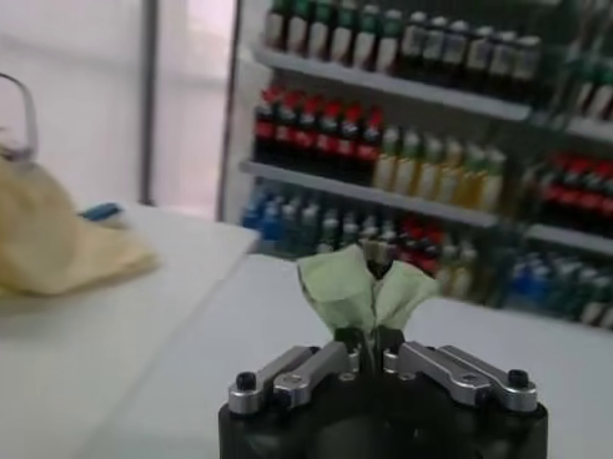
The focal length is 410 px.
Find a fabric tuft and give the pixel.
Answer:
(362, 291)

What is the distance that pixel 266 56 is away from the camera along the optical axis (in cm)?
132.0

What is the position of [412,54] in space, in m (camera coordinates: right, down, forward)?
(0.336, -0.552, 1.266)

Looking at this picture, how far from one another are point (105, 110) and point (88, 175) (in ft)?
1.189

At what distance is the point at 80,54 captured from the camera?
79.71 inches

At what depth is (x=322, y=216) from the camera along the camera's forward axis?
1548mm

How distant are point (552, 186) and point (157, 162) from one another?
6.169ft

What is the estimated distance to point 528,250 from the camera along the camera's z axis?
152.5 cm

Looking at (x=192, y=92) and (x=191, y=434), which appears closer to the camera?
(x=191, y=434)

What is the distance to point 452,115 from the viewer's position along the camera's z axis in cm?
154.8

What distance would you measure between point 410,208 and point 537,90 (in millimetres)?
548

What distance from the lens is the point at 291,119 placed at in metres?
1.377

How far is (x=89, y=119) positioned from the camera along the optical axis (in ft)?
6.990

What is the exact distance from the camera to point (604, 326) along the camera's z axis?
4.539ft

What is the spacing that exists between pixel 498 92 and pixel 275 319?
1156mm

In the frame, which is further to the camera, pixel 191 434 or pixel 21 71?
pixel 21 71

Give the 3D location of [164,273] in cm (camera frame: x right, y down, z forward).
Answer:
(-18.9, 6.0, 57.2)

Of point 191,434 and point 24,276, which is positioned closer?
point 191,434
